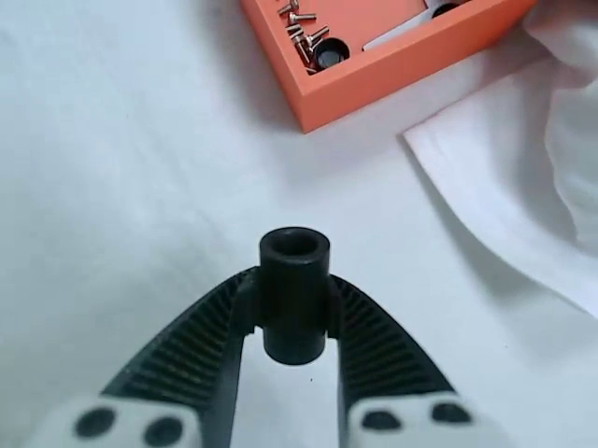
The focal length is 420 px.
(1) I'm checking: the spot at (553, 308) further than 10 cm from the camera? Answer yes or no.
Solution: Yes
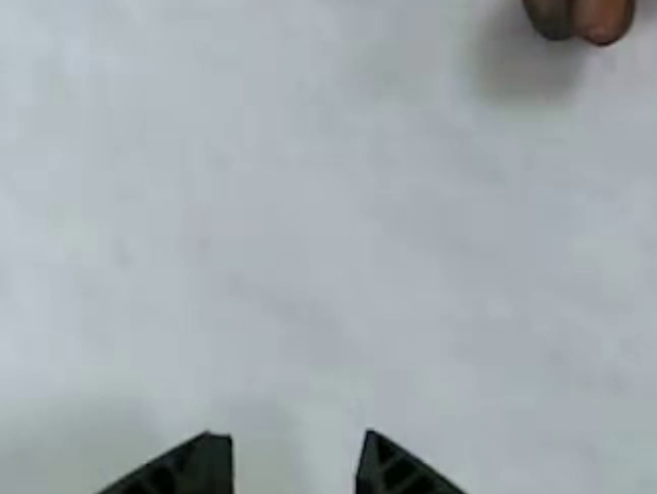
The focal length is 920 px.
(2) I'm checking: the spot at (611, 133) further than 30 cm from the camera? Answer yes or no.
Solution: No
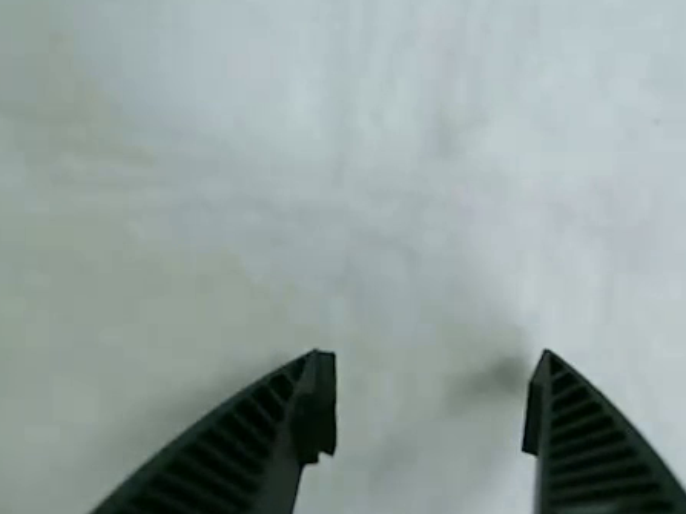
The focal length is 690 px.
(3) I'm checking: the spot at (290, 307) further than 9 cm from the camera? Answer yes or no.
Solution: Yes
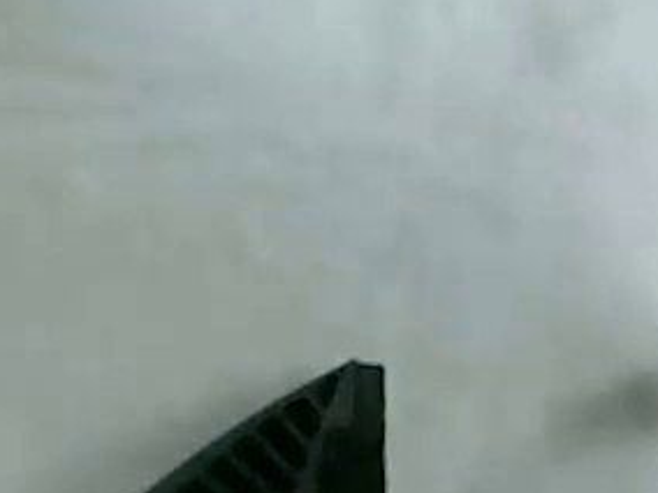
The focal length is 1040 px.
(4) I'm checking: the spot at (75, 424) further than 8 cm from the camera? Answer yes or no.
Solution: Yes
